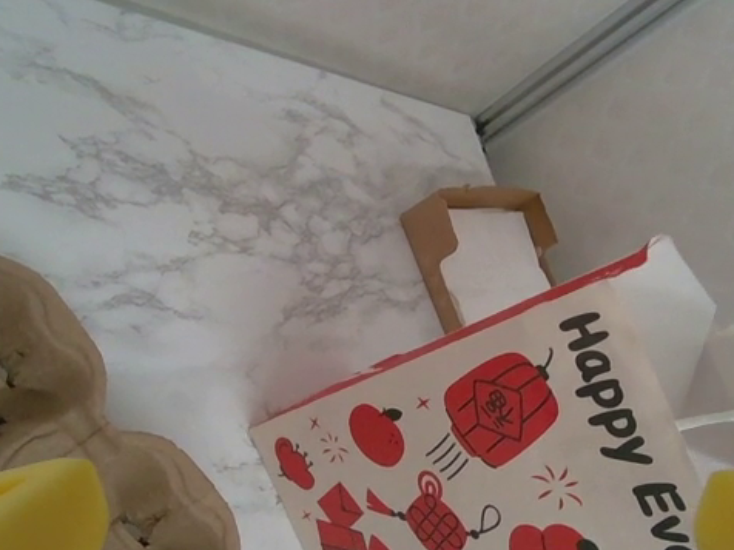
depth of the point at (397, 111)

About 69.0 centimeters

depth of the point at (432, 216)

About 57.9 centimeters

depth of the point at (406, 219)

About 60.7 centimeters

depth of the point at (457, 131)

About 76.4 centimeters

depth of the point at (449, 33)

About 66.9 centimeters

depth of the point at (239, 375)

About 42.1 centimeters

